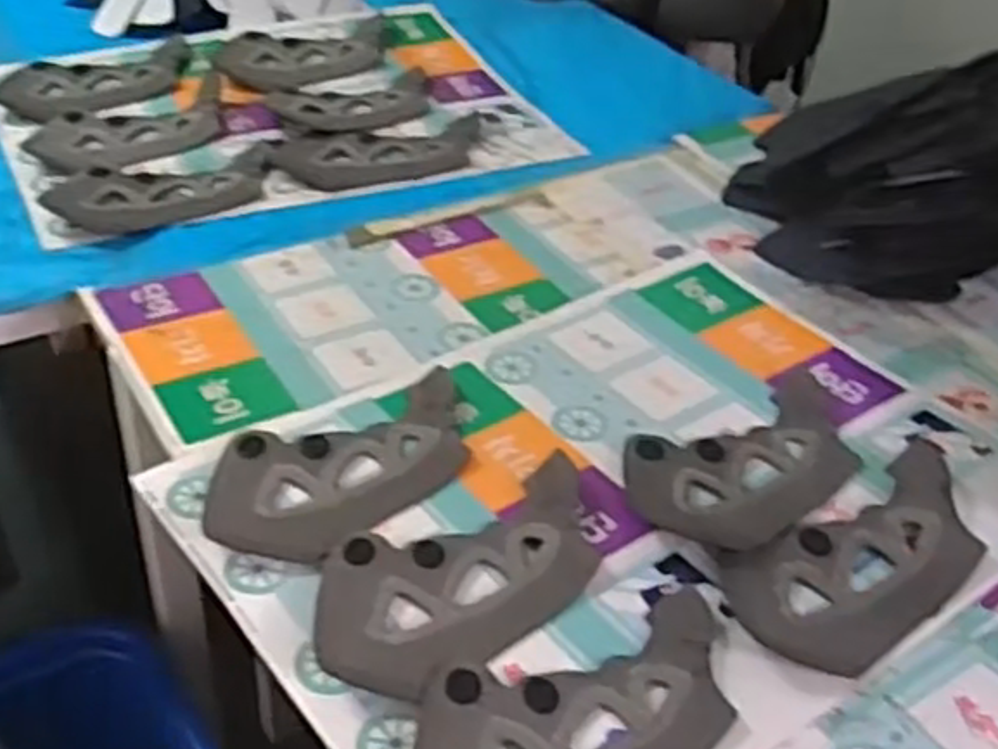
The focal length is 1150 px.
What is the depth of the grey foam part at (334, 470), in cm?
77.0
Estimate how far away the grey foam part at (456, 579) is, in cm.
69.4
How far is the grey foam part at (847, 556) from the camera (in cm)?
72.9
